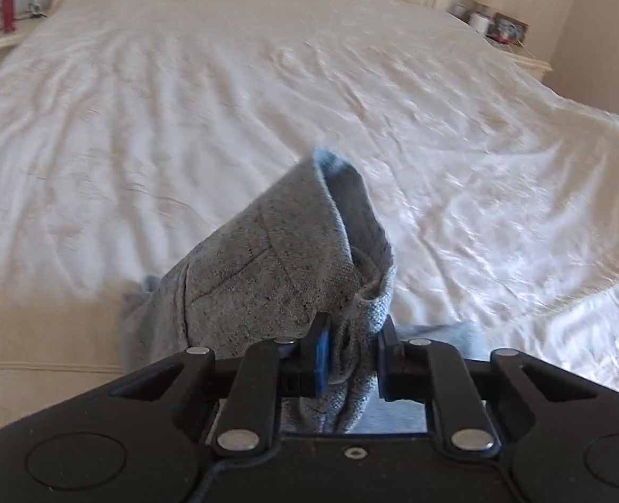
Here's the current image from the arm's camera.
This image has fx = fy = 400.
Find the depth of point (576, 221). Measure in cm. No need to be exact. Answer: Approx. 53 cm
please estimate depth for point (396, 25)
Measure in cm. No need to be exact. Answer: Approx. 107 cm
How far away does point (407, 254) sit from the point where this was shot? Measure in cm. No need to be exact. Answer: Approx. 46 cm
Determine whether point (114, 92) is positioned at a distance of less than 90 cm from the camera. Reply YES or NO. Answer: YES
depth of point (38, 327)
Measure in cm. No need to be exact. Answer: Approx. 31 cm
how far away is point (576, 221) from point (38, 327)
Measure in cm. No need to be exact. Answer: Approx. 73 cm
